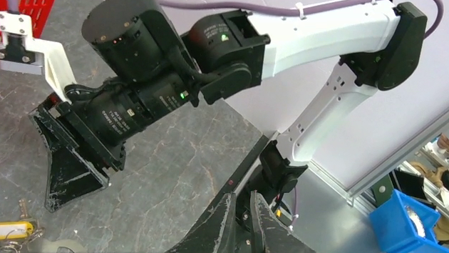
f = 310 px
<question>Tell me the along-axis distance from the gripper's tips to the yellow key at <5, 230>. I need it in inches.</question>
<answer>3.7in</answer>
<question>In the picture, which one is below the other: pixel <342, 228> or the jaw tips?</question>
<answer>pixel <342, 228></answer>
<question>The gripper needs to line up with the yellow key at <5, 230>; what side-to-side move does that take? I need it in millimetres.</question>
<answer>296mm to the left</answer>
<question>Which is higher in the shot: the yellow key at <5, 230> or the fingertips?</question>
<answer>the fingertips</answer>
